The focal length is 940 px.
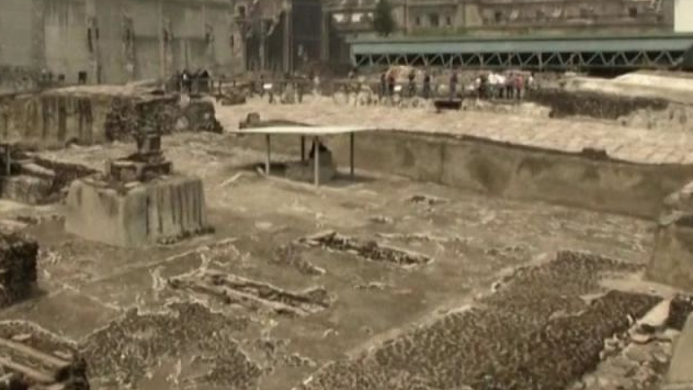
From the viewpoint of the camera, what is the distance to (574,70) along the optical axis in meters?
40.2

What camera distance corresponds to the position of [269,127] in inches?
772

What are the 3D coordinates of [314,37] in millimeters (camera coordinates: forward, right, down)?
(77332, -2702, -13096)

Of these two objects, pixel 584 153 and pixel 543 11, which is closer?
pixel 584 153

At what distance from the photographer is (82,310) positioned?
1186cm

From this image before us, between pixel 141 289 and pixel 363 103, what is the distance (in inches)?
786

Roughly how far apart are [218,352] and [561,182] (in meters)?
10.6

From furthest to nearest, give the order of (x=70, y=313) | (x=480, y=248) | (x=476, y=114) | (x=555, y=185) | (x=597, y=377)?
(x=476, y=114) → (x=555, y=185) → (x=480, y=248) → (x=70, y=313) → (x=597, y=377)

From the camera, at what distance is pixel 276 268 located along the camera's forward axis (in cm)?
1382

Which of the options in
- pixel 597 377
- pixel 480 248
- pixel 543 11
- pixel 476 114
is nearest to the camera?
pixel 597 377

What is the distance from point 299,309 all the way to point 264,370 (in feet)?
6.64

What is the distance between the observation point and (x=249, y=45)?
72.6 meters

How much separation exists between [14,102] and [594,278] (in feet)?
64.8

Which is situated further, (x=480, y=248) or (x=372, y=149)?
(x=372, y=149)

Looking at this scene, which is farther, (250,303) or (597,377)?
(250,303)

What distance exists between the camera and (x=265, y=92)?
1419 inches

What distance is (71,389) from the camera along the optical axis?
27.5ft

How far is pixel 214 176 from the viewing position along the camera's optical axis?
20.3m

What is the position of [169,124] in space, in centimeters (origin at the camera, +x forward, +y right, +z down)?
(2515, -480, -190)

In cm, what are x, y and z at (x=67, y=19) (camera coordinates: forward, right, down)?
(4457, -1355, -850)

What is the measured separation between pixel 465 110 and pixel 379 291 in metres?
18.0

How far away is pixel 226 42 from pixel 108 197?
41.3m

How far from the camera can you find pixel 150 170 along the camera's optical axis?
54.0 feet
